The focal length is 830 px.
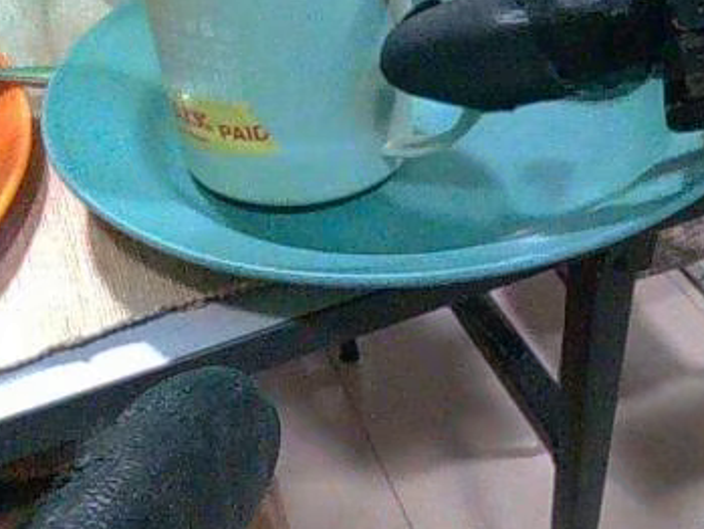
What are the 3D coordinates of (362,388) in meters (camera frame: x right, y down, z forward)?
(0.013, 0.153, 1.002)

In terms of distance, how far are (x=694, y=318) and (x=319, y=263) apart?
920 millimetres

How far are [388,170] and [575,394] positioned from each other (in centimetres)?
23.8

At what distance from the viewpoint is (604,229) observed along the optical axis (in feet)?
0.700

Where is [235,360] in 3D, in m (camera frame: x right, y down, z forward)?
(-0.033, 0.028, 0.238)

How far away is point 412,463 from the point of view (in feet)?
3.032

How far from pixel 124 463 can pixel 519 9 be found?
0.153 metres

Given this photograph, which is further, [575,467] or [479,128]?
[575,467]

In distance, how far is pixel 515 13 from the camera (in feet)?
0.634

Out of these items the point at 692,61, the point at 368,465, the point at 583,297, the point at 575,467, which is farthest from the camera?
the point at 368,465

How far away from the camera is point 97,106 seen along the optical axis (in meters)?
0.282

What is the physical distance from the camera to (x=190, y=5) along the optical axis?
0.220m

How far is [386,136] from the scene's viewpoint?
24.7 cm

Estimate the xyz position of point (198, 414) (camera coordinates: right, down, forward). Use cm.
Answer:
(-1.6, 1.6, 8.6)

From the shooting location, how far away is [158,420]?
0.083 meters

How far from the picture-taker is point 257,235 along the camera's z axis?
24.2 centimetres

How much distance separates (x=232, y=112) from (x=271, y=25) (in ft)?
0.094

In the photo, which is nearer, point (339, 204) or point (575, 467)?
point (339, 204)

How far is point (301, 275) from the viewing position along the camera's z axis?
199 mm

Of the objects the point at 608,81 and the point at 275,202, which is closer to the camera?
the point at 608,81

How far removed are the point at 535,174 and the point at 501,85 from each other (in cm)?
6.8

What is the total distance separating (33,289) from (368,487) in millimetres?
715

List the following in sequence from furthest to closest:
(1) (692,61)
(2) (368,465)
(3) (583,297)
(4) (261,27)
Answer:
1. (2) (368,465)
2. (3) (583,297)
3. (4) (261,27)
4. (1) (692,61)
